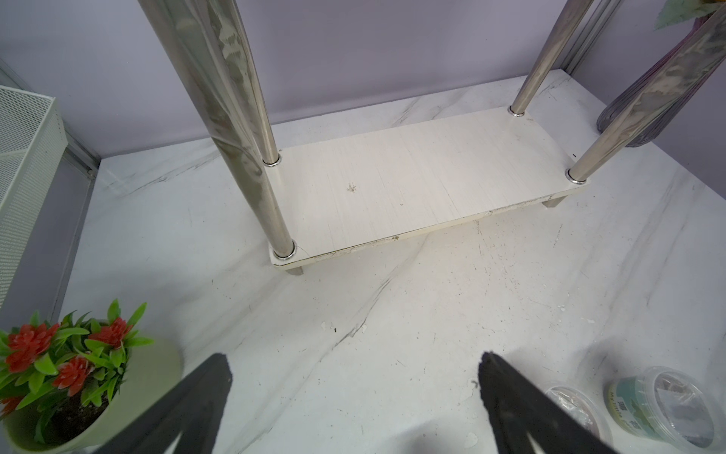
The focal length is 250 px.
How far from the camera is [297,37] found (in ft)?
1.561

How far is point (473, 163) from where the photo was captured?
41.8 cm

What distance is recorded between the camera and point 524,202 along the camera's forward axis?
1.249 feet

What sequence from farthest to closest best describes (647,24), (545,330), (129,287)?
1. (647,24)
2. (129,287)
3. (545,330)

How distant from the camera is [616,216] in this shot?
0.447 meters

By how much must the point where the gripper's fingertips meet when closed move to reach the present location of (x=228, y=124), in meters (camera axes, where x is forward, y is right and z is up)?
(0.070, -0.084, 0.111)

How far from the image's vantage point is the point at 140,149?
54.4 cm

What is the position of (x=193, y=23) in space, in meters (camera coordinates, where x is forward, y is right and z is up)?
(0.121, -0.078, 0.089)

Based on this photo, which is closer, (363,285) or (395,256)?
(363,285)

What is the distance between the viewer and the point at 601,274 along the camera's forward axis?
0.391 metres

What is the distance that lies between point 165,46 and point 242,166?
3.20 inches

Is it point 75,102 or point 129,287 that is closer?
point 129,287

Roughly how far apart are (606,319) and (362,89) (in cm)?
59.1

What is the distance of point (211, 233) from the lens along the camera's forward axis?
1.370 ft

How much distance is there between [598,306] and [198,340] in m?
0.559

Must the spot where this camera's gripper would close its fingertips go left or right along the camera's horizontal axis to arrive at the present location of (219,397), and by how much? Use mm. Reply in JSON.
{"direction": "left", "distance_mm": 47}

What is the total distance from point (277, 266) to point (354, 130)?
34.4cm

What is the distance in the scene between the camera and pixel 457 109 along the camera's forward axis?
0.594m

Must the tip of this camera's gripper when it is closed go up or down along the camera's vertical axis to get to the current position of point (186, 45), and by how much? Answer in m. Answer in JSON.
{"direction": "up", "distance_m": 0.132}

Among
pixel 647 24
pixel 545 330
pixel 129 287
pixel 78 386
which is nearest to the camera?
pixel 78 386

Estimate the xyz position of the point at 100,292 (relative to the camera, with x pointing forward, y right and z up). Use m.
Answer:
(0.368, -0.371, -0.093)

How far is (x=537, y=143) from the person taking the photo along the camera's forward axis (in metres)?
0.444

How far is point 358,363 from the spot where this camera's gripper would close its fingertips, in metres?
0.258

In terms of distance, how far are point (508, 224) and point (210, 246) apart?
49.2 centimetres

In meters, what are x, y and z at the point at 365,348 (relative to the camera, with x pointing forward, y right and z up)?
(0.335, 0.012, -0.153)

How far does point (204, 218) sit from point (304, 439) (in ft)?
1.120
